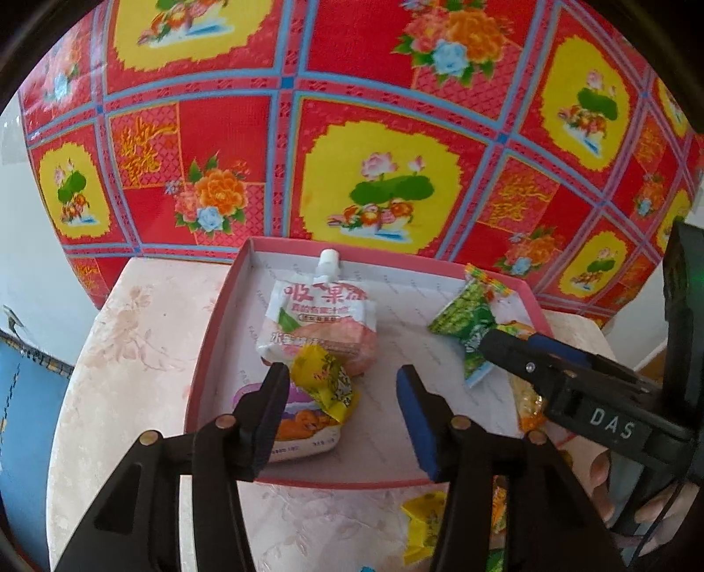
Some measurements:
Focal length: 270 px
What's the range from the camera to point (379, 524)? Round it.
Approximately 11 centimetres.

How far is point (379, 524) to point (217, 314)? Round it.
I get 16 centimetres.

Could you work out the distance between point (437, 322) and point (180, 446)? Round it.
They're about 19 centimetres apart.

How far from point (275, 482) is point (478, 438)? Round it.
About 10 centimetres apart.

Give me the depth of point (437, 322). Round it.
Roughly 21 centimetres.

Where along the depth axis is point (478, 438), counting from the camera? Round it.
Depth: 7 centimetres.

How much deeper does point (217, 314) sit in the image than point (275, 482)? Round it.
5 centimetres.

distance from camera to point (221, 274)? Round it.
The camera is 21 centimetres from point (221, 274).

